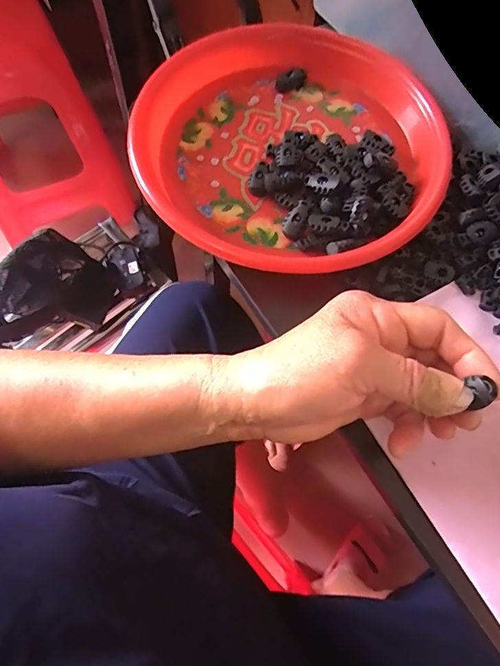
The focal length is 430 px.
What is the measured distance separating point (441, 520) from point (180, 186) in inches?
11.34

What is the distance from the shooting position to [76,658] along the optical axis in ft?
0.532

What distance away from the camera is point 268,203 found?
32.7cm

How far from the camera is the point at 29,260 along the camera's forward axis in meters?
0.657

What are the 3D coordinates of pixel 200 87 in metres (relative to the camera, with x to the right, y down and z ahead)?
(-0.043, -0.211, 0.368)

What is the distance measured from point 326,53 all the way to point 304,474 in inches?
28.79

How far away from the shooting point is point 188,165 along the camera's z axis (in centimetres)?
33.8

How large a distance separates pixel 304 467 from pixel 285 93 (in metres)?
0.699

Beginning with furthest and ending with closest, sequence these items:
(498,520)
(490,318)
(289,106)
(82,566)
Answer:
(289,106)
(490,318)
(498,520)
(82,566)

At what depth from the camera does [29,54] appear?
90.7 cm

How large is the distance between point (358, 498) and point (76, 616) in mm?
772

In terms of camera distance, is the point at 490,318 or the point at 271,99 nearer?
the point at 490,318

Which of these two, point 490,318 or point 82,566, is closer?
point 82,566

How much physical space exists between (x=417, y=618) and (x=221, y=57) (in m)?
0.509

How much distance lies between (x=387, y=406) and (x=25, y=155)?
1.445 m

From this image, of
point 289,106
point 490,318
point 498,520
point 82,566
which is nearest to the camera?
point 82,566

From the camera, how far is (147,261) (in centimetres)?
82.3

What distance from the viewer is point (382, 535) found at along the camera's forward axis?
0.843m

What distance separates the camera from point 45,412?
25.6 centimetres

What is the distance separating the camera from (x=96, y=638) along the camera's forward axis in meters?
0.172

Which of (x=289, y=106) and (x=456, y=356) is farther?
(x=289, y=106)

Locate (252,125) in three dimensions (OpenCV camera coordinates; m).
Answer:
(0.002, -0.173, 0.358)

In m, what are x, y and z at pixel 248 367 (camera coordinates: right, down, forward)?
(-0.001, 0.019, 0.231)
